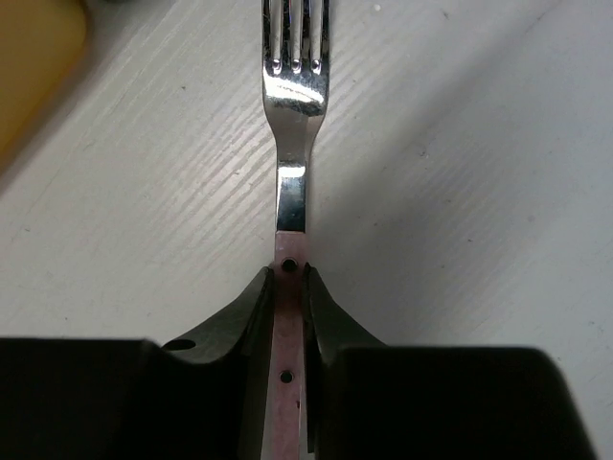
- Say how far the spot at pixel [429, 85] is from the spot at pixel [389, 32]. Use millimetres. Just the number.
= 24
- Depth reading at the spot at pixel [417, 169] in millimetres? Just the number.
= 140
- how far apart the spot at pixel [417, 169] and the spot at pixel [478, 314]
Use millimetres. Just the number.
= 63
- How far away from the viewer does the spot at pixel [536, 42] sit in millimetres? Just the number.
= 130
